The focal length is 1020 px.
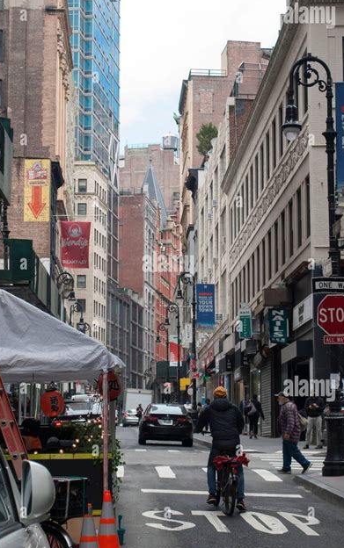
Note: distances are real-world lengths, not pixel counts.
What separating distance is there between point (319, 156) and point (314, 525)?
21760mm

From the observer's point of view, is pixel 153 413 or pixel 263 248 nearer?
pixel 153 413

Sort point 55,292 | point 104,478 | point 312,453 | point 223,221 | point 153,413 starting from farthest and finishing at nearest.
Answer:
point 223,221
point 55,292
point 153,413
point 312,453
point 104,478

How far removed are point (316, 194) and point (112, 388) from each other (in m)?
20.8

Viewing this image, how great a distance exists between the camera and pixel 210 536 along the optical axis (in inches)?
506

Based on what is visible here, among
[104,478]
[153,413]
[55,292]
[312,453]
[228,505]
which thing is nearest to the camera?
[104,478]

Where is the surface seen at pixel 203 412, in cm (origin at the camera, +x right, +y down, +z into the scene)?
(51, 222, 1627)

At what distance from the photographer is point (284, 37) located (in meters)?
38.6

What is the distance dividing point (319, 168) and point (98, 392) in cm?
1981

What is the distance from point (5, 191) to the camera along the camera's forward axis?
25.9 meters

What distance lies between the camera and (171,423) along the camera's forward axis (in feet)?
112

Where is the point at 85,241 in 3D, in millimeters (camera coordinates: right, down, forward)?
(-5808, -2163, 68510)

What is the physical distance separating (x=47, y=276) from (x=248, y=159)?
18.2 metres

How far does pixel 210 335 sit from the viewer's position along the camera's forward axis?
79.3m

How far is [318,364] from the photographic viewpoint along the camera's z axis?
33578 millimetres

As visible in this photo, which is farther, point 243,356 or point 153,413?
point 243,356

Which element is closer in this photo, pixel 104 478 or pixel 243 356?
pixel 104 478

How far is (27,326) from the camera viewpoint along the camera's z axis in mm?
11784

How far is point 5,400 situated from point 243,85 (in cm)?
7013

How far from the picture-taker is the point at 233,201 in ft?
204

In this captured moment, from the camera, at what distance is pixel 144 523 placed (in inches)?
552

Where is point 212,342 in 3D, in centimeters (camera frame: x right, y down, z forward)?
(308, 525, 7727)

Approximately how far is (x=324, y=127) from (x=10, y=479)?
31.2m
